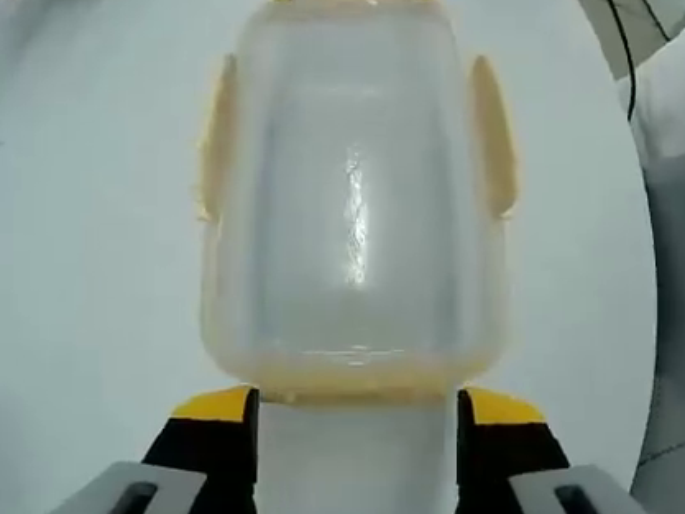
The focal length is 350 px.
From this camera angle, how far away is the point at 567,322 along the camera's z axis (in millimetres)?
176

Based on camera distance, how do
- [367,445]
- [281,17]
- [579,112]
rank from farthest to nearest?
[281,17]
[579,112]
[367,445]

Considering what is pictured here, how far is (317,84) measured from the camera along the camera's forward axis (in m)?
0.207

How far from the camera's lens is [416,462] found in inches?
6.60

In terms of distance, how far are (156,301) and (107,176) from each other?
101mm

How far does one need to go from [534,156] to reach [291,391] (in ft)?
0.671

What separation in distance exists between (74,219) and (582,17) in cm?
47.3

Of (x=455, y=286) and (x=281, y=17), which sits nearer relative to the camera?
(x=455, y=286)

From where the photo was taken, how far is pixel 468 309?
0.181m

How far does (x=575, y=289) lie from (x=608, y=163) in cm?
10.0

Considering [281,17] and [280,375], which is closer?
[280,375]

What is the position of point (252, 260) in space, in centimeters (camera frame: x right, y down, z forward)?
(-5.0, 0.2, 19.0)

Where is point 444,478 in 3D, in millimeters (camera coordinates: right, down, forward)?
(56, 130, 165)

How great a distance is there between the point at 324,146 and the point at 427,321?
11.6 cm

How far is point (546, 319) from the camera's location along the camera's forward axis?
0.582 ft

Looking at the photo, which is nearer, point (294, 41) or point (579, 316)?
point (579, 316)

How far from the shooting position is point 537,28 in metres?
0.210

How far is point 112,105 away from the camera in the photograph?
0.702 feet

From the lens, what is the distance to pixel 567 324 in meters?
0.176

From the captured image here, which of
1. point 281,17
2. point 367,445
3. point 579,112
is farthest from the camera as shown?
point 281,17

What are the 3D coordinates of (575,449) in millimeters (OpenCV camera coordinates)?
(148, 129, 162)

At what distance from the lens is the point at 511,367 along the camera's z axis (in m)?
0.174

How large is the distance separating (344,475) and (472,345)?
0.102 metres
